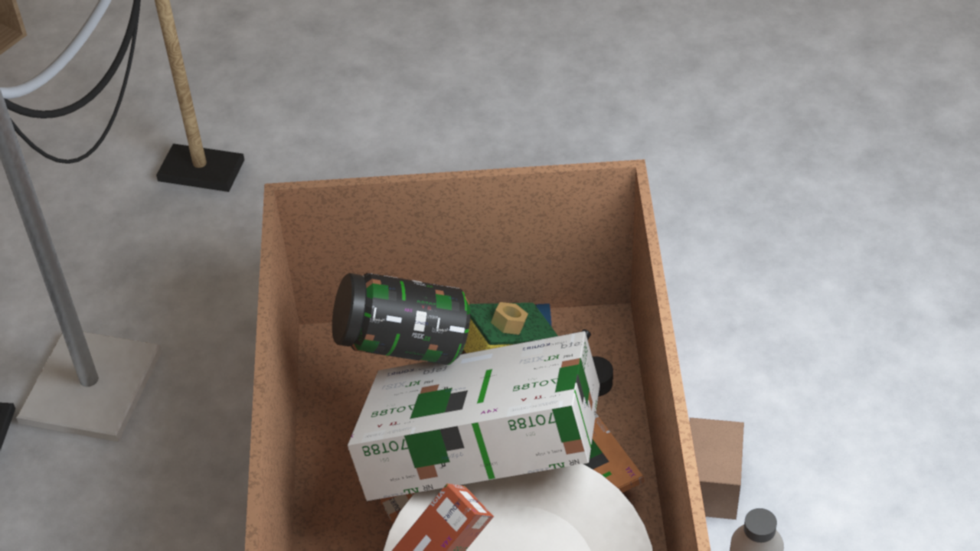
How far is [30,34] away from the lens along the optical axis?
88.87 inches

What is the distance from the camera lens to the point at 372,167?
6.747 feet

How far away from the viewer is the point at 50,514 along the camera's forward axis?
172.5 cm

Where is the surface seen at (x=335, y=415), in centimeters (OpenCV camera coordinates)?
(-16.8, 15.2, 179.5)

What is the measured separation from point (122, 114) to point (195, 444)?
555 mm

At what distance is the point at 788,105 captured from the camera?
210.5 centimetres

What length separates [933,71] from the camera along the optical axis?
213.9 cm

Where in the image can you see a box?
[718,464]

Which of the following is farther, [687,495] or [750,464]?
[750,464]

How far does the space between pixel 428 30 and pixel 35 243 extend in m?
0.754

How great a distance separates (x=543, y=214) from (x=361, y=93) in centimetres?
47.2

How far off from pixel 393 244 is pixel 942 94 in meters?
0.777

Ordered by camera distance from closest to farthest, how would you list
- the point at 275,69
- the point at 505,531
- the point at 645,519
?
the point at 505,531 → the point at 645,519 → the point at 275,69

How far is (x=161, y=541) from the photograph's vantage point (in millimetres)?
1698

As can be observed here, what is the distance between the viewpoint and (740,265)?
6.315 ft

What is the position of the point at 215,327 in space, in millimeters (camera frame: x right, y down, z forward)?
(-314, 60, 1889)

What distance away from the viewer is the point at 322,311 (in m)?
1.869

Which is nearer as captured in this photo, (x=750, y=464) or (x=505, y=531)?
(x=505, y=531)
